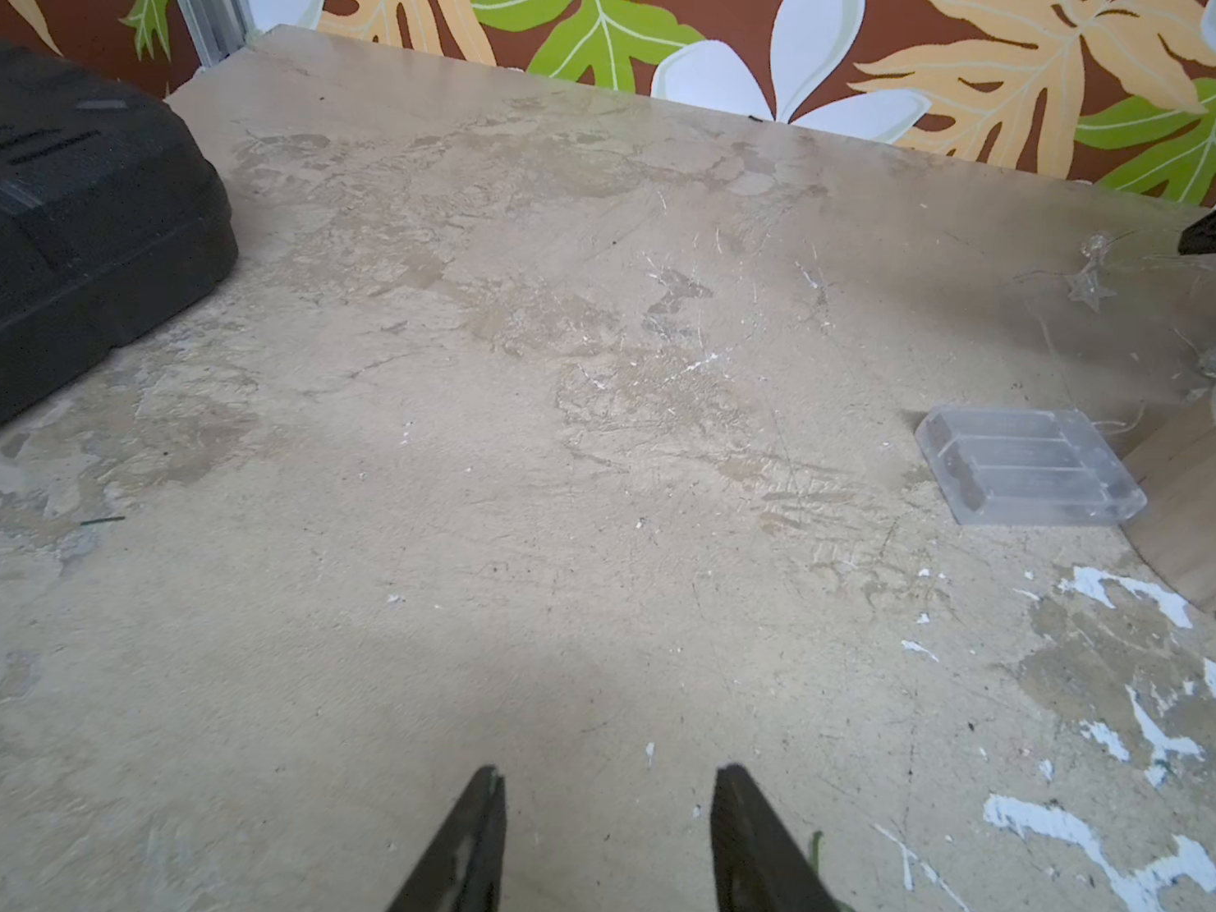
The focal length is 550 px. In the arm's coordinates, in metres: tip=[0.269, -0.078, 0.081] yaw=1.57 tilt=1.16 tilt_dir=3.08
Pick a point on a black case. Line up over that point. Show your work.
Black case: pixel (30, 207)
Where the gripper would land: (575, 862)
Offset right in the image ≈ -0.195 m
Offset up in the image ≈ 0.164 m
Image right, in the arm's axes = (cos(yaw), sin(yaw)) = (cos(1.57), sin(1.57)) = (0.001, 1.000)
Image up, in the arm's axes = (-sin(yaw), cos(yaw)) = (-1.000, 0.001)
Move = offset right · image right + offset up · image up = -0.195 · (0.001, 1.000) + 0.164 · (-1.000, 0.001) = (-0.164, -0.195) m
Target = tip + move = (0.269, -0.078) + (-0.164, -0.195) = (0.105, -0.273) m
Distance to move = √((-0.164)² + (-0.195)²) = 0.255 m
Lined up already (within 0.02 m)? 0.255 ≥ 0.02, so no
